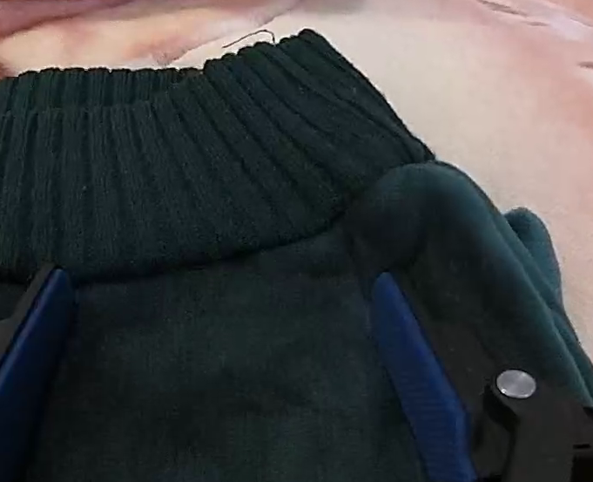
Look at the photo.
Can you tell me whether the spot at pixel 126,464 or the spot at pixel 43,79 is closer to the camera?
the spot at pixel 126,464
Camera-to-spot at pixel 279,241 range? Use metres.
0.136m
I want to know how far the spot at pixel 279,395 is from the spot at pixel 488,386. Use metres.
0.047m
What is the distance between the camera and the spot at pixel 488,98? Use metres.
0.203m
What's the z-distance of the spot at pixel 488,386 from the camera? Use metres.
0.082m
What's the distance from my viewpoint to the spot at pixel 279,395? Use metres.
0.112m
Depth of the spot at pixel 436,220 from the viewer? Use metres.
0.129m
